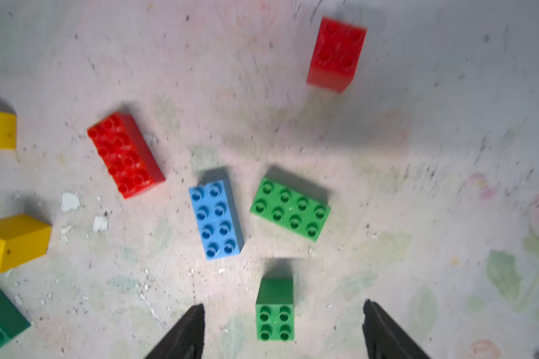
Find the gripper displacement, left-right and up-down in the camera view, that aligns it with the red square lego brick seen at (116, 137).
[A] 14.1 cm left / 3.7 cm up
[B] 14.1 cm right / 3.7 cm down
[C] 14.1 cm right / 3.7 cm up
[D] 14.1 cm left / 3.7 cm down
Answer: [A] 14.1 cm left / 3.7 cm up
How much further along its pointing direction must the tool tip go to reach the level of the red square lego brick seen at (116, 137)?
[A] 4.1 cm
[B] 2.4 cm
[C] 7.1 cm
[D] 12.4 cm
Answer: [D] 12.4 cm
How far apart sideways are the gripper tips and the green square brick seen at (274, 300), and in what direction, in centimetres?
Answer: 0.4 cm left.
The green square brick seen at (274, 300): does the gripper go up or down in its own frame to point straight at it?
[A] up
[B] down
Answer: [B] down
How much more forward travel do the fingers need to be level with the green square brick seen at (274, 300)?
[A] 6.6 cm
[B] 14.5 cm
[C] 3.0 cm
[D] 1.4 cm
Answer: [A] 6.6 cm
